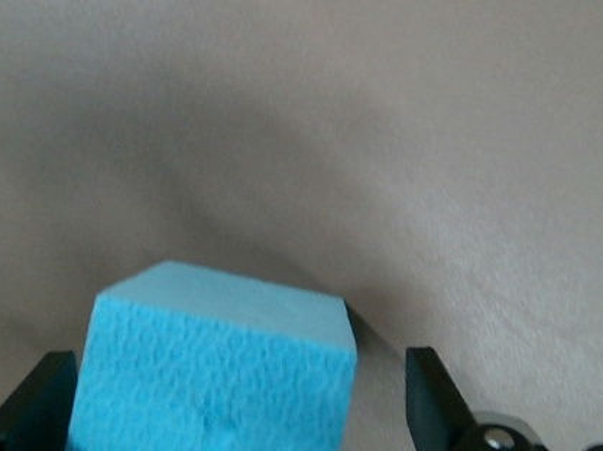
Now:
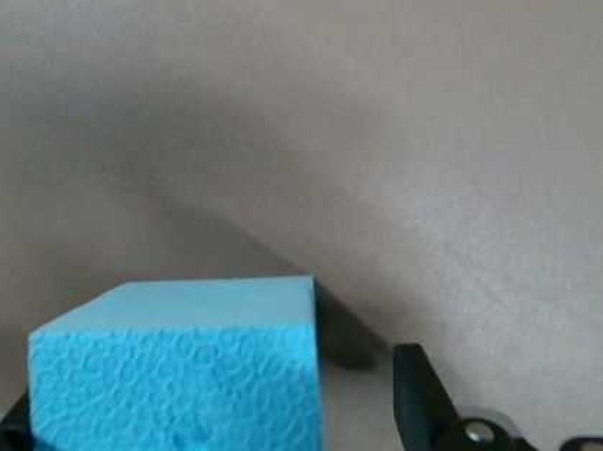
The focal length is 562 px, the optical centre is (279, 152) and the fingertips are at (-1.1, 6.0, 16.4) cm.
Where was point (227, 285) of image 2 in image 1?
[266, 288]
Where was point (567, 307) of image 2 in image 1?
[584, 344]
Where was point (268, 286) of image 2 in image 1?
[305, 300]
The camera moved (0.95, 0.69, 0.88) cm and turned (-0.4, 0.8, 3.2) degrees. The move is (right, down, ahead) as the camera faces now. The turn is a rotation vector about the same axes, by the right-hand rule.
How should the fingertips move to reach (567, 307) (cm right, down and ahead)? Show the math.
Same point in image 1: (584, 344)
Lens distortion: small
With the camera's turn undone = (584, 344) rotated by (0.4, -0.8, -3.2) degrees = (583, 321)
Parallax in x = 583 - 567 = 16 px
Pixels from centre = 583 - 279 = 304 px
Depth = (focal length · move right - pixels from centre · move ahead) / parallax = (562 · 0.95 - 304 · 0.88) / 16 = (533.9 - 267.52) / 16 = 266.38 / 16 = 16.6 cm
Right of the camera = (x - centre x) · depth / focal length = (567 - 279) · 16.6 / 562 = 8.5 cm
Down from the camera = (y - centre y) · depth / focal length = (307 - 152) · 16.6 / 562 = 4.6 cm
From the fingertips = (right, down, depth) - fingertips = (8.5, 4.6, 16.6) - (-1.1, 6.0, 16.4) = (9.6, -1.4, 0.2) cm
Would the fingertips close on that exact spot? no
